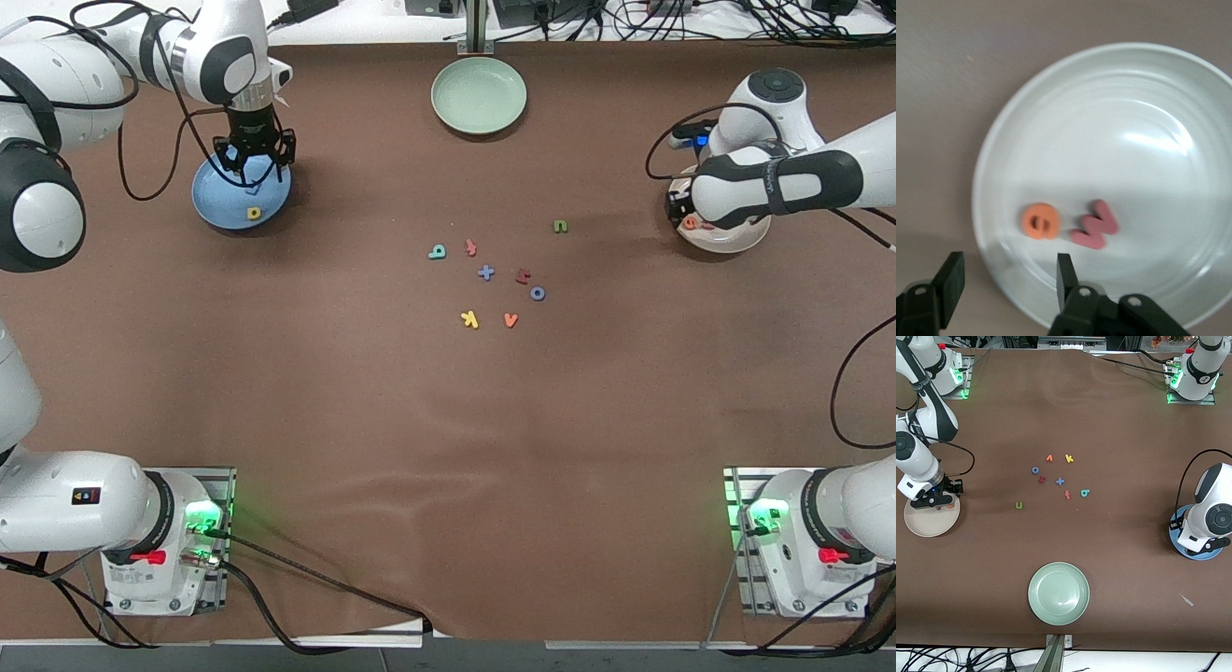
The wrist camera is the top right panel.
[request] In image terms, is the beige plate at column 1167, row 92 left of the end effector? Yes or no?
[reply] No
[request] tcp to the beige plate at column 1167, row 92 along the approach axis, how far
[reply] 2.7 centimeters
